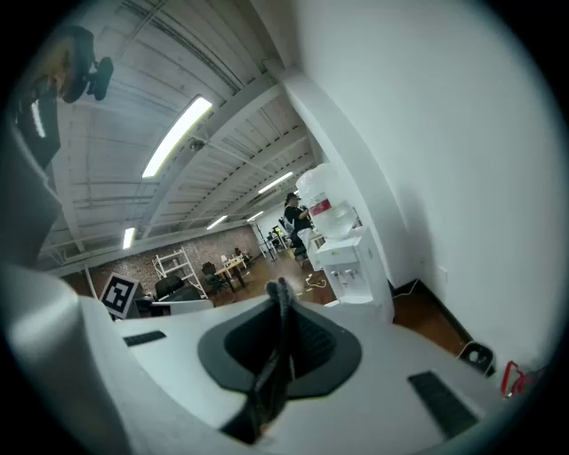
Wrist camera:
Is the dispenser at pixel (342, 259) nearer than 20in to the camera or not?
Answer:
No.
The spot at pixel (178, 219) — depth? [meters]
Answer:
3.640
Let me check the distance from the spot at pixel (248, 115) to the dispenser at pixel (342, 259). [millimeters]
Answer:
1985
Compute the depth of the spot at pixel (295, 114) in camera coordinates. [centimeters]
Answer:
216.4
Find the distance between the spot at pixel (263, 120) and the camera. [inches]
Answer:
80.3
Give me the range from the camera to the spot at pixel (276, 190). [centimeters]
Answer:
441.4
